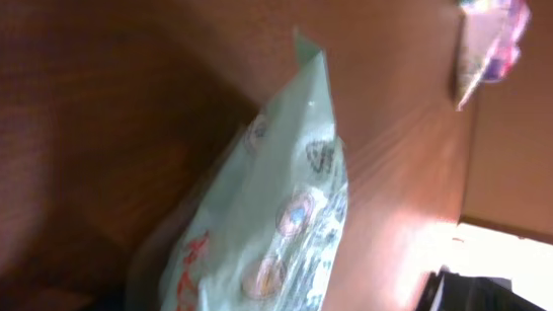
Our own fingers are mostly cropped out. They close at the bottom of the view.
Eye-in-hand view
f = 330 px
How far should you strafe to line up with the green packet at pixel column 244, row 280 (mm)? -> left 16
